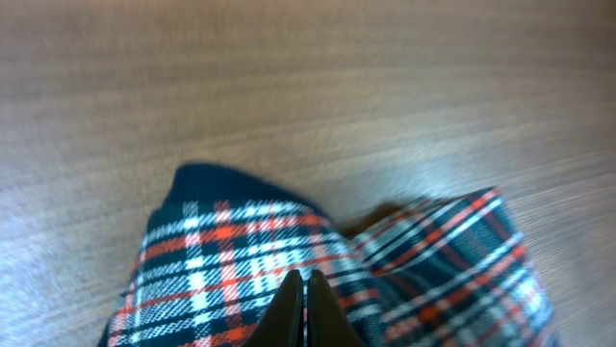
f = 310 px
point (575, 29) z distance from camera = 372 mm
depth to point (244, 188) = 189 mm
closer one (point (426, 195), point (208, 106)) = Point (208, 106)
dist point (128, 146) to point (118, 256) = 63 mm
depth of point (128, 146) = 183 mm
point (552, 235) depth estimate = 292 mm
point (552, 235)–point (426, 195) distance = 148 mm
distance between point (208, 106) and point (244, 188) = 61 mm
